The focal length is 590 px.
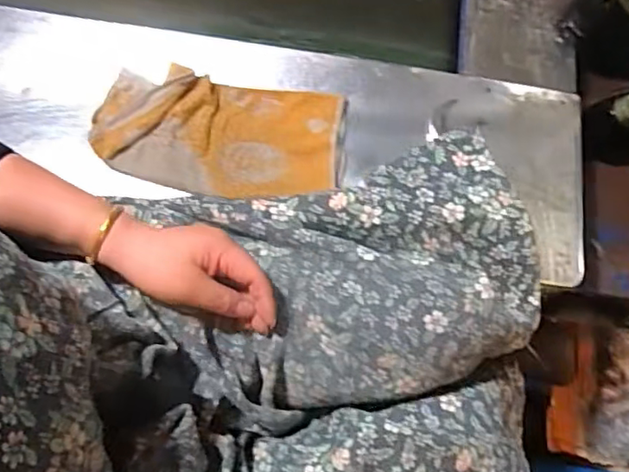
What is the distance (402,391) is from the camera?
54.5cm

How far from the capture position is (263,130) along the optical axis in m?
0.62

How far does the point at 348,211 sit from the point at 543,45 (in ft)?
1.09

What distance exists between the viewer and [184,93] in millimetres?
618

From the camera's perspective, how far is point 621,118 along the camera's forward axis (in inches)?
25.98

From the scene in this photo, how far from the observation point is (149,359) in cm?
44.5

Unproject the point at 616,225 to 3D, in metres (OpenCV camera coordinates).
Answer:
(0.350, -0.013, 0.686)

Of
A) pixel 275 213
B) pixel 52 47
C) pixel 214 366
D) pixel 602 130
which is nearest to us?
pixel 214 366

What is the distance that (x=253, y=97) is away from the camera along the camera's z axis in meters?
0.64

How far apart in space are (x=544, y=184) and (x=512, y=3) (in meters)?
0.23

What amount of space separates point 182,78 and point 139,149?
0.09 m

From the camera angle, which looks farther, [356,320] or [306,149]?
[306,149]

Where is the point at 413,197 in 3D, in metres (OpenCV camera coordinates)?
(0.095, -0.037, 0.567)

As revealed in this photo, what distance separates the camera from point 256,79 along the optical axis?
2.104 feet

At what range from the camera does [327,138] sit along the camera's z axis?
2.017ft

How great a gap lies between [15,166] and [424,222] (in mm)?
353

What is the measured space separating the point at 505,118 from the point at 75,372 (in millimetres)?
504

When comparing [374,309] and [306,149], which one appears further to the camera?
[306,149]

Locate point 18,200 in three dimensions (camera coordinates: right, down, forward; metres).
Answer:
(-0.221, -0.027, 0.443)

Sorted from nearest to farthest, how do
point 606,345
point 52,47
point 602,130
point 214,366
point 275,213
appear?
point 214,366
point 275,213
point 52,47
point 602,130
point 606,345

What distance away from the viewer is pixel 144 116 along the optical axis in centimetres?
60.7

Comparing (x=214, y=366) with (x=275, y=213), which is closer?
(x=214, y=366)

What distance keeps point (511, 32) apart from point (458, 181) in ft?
0.73
